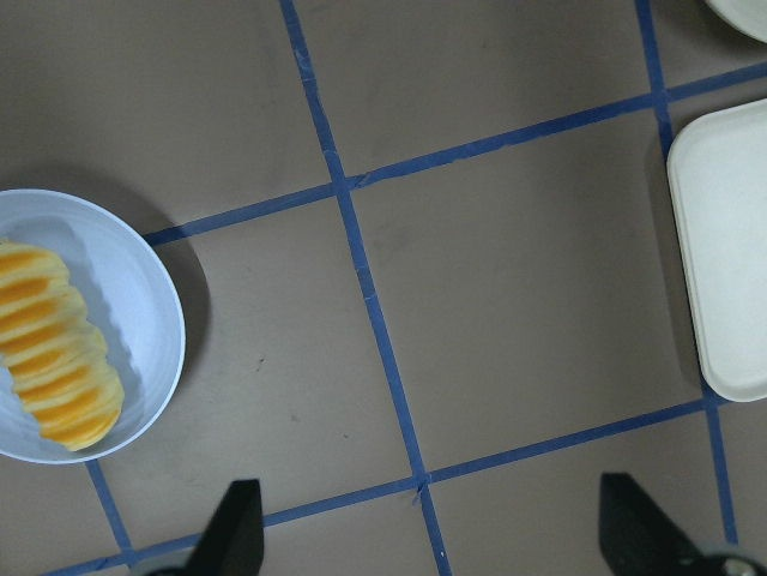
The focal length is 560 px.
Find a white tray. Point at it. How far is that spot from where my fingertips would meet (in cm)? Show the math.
Where the fingertips would meet: at (426, 488), depth ~ 16.0 cm
White tray: at (717, 159), depth ~ 40.7 cm
Forward = object depth - fingertip depth = 40.7 - 16.0 = 24.7 cm
Right of the fingertips ~ 23.1 cm
Down from the fingertips ~ -15.2 cm
Distance = sqrt(forward**2 + right**2 + down**2) = sqrt(24.7**2 + 23.1**2 + (-15.2)**2) = 37.1 cm
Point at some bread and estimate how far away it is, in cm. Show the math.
Position in the image: (67, 384)
Edges: (4, 240), (92, 443)
Size in the image = sqrt((92 - 4)**2 + (443 - 240)**2) = 221 px
True size ~ 15.5 cm
Depth = focal length * true size / size in the image = 560 * 15.5 / 221 = 39.3 cm
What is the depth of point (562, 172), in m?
0.41
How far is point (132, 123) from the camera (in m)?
0.39
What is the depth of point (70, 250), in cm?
40.9
